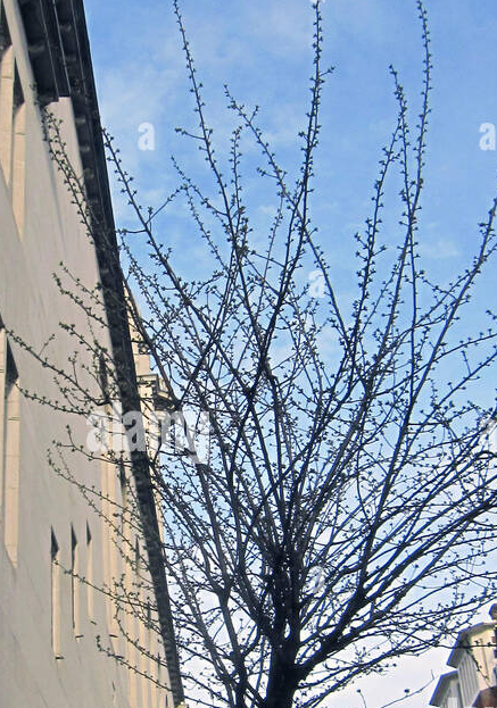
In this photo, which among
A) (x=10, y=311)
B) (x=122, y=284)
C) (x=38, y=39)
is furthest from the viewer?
(x=38, y=39)

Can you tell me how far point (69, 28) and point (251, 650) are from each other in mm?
13076

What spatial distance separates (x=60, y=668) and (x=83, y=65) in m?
10.6

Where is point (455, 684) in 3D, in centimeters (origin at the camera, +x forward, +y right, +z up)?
(5974, 1040, -1660)

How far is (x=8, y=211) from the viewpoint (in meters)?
13.7

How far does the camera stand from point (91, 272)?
2320cm

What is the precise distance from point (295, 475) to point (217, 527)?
2.36 feet

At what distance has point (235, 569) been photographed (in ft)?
29.2

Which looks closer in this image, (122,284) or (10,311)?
(122,284)

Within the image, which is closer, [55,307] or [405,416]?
[405,416]

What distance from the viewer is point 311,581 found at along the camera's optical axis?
9015 millimetres

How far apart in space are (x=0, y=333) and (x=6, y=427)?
1051 millimetres

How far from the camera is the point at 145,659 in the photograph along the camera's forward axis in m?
29.6

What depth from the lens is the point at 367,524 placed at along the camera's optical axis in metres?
9.07

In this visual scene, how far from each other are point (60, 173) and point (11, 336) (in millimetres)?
7410

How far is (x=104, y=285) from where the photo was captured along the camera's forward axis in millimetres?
10514

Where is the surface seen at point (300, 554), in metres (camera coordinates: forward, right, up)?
(8.77, 0.39, -1.47)

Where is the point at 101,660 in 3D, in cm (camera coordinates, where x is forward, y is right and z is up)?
(2027, -254, -532)

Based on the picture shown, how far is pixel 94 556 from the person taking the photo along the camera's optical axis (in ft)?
66.9

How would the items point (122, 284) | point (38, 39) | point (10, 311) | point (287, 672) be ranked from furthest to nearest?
point (38, 39), point (10, 311), point (122, 284), point (287, 672)

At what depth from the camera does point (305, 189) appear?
9.75 metres

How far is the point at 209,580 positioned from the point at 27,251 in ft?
23.4
